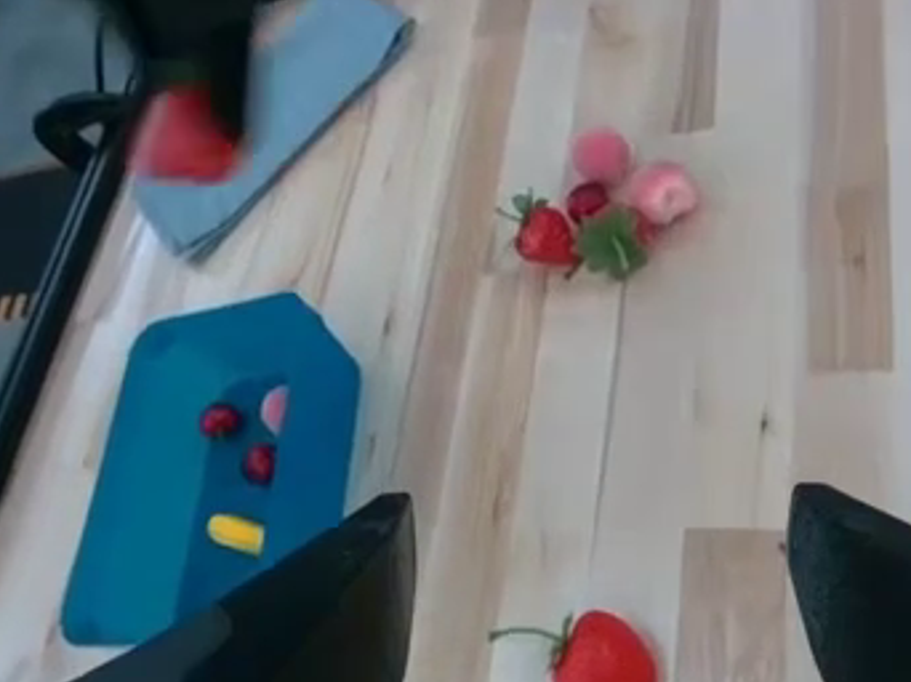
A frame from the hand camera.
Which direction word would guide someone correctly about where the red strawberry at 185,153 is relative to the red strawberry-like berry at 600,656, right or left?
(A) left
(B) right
A

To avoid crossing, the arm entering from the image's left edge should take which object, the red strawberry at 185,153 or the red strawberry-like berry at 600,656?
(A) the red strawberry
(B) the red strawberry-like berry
A

